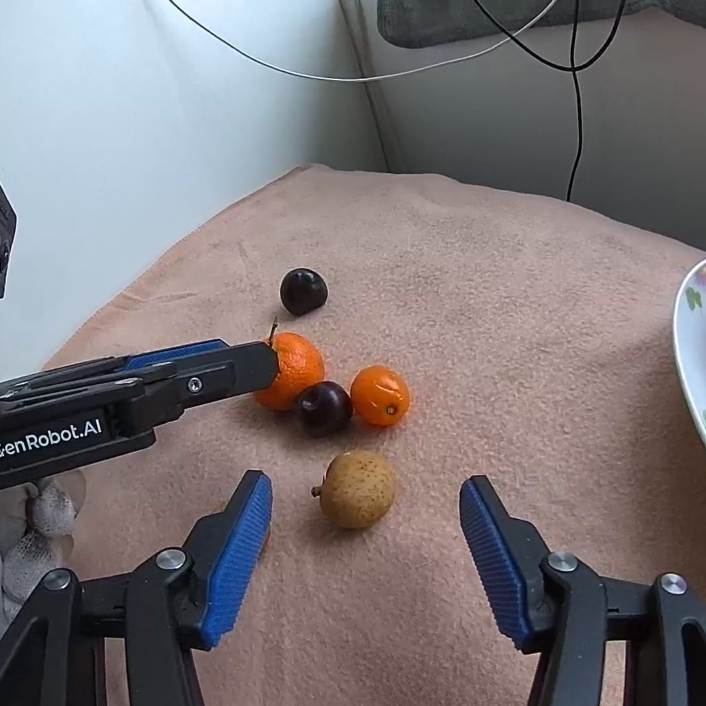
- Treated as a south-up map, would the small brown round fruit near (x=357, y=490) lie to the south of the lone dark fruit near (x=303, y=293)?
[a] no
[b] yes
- a
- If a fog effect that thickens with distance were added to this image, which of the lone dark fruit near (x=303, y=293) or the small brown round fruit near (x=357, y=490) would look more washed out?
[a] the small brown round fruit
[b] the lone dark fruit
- b
